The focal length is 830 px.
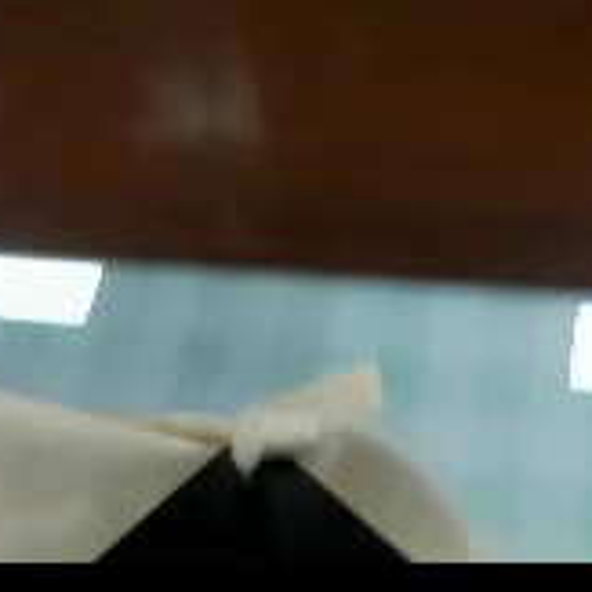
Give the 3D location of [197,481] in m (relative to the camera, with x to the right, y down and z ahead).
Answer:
(-0.020, 0.038, 0.167)

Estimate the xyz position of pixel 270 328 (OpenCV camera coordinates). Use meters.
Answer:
(-0.020, 0.025, 0.644)

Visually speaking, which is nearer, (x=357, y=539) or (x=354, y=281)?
(x=357, y=539)

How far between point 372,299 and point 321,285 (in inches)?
1.68

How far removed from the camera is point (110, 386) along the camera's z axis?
2.076 ft

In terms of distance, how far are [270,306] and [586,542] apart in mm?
276

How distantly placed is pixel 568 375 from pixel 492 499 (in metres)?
0.104

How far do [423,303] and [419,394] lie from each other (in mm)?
73

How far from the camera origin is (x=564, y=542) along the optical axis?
1.797ft

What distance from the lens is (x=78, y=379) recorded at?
63.7 centimetres

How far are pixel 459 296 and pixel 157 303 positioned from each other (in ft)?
0.775

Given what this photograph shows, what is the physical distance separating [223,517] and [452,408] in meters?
0.462

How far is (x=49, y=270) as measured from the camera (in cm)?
67.3

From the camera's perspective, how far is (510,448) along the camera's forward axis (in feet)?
1.892

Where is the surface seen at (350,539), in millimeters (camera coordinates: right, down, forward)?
(9, 41, 139)

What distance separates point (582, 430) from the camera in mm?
576

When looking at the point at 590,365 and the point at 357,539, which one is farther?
the point at 590,365

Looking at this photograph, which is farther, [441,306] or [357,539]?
[441,306]

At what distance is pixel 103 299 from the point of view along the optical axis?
0.670 meters

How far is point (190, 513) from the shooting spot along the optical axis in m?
0.148

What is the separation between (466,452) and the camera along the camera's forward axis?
57.7 centimetres
